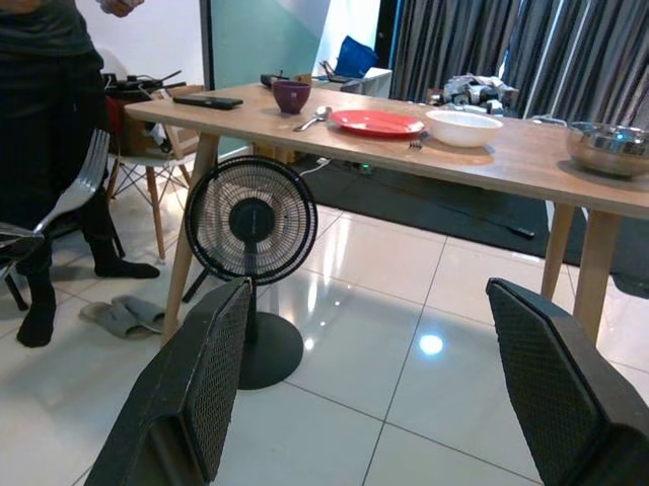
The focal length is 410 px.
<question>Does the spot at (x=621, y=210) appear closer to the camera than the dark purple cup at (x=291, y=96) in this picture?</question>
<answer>yes</answer>
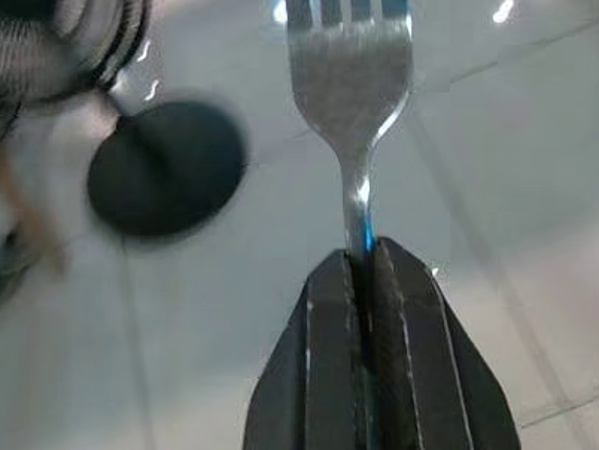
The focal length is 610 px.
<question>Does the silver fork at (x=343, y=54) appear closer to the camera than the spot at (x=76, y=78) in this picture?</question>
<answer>yes</answer>
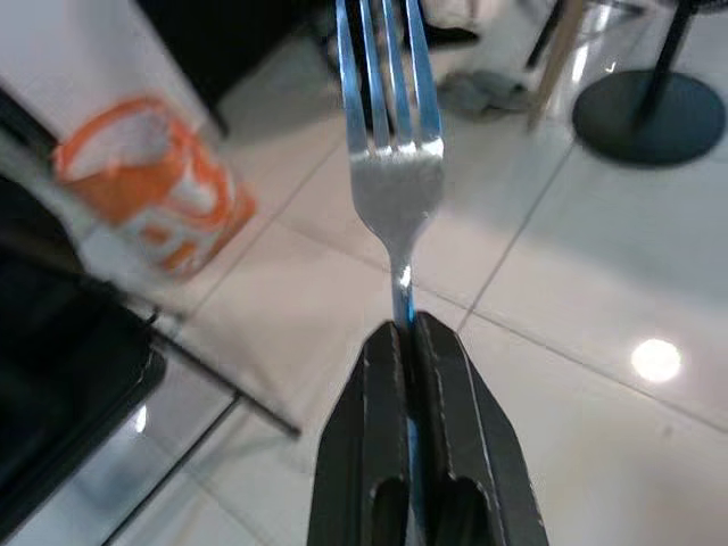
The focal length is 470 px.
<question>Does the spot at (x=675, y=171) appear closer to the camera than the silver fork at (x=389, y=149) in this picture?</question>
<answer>no</answer>
